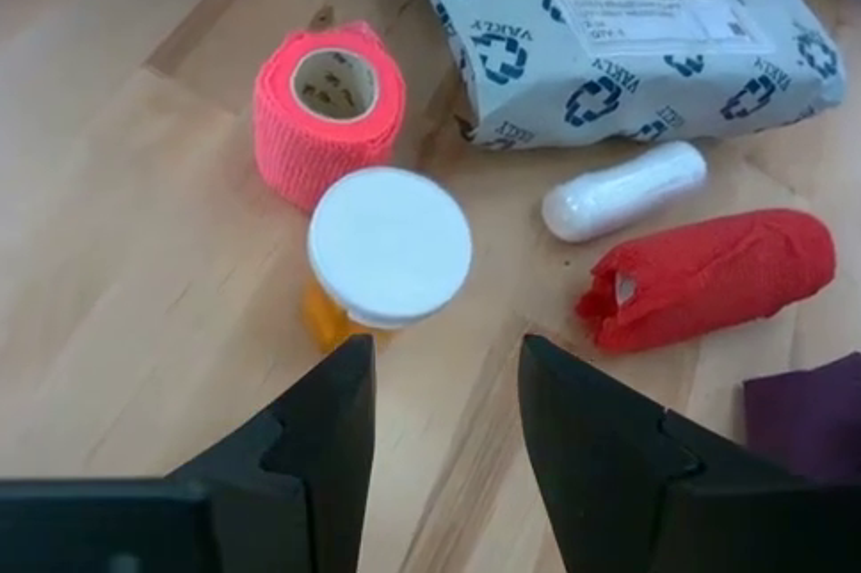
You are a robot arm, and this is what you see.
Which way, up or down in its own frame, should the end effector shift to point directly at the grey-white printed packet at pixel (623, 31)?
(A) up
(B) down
(A)
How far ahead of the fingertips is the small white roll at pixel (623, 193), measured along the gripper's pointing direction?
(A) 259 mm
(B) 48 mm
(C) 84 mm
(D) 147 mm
(D)
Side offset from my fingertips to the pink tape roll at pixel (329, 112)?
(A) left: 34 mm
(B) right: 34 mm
(A)
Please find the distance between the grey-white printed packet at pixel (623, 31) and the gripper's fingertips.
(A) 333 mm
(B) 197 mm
(B)
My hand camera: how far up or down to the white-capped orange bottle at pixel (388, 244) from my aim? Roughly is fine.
up: 6 mm
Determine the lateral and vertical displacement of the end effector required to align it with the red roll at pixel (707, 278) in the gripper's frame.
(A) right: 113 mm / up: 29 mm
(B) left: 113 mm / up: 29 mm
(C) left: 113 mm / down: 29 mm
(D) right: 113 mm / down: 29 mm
(D)
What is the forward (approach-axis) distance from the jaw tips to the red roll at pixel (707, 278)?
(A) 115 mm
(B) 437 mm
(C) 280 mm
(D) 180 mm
(A)
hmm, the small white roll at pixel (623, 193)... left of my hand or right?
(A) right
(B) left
(A)
